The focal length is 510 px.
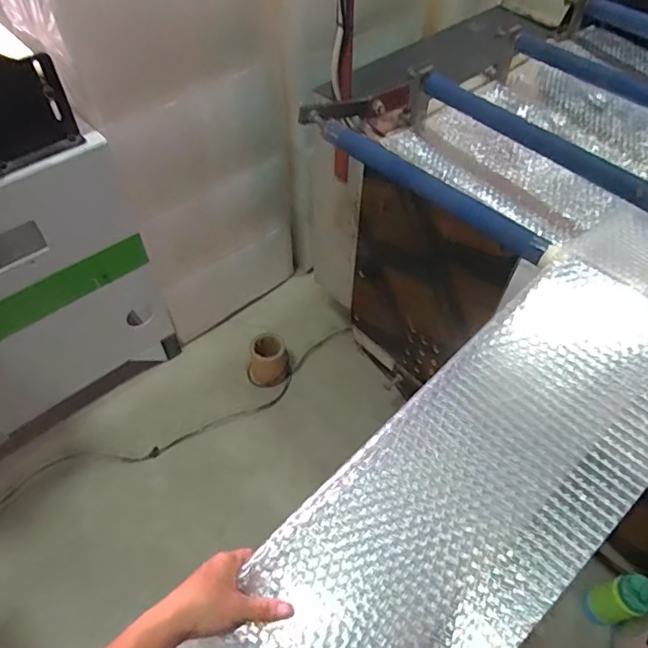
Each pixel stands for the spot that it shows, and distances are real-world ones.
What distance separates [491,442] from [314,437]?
0.85 metres

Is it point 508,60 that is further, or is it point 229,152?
point 229,152

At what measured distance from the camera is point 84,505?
1.27 m

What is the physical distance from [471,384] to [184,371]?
1.16m

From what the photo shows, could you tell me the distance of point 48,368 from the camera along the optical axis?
4.219 feet

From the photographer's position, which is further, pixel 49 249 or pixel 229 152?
pixel 229 152

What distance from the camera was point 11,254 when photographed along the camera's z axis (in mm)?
1025

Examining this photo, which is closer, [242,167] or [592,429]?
[592,429]

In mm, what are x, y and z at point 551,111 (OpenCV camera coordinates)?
(444, -415, 1004)

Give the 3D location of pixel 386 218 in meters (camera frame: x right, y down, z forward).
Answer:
(0.127, -0.215, 1.048)

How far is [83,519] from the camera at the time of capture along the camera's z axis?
124.3cm

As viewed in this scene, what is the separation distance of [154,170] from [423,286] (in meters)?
0.65

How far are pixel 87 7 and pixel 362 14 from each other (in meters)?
0.70

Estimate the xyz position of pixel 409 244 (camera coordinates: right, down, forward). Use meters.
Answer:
(0.172, -0.160, 1.032)

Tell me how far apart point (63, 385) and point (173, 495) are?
40.9cm

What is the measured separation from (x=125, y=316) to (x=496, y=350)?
1053 millimetres

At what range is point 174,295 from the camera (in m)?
1.43

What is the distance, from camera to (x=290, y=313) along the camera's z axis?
1.69 metres

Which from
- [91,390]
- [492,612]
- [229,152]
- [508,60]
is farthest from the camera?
[91,390]

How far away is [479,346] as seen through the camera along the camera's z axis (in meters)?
0.59

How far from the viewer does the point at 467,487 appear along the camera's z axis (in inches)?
20.78

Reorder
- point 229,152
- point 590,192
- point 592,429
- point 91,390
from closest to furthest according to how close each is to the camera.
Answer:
point 592,429 < point 590,192 < point 229,152 < point 91,390

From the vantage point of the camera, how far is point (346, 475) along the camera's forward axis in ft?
1.75
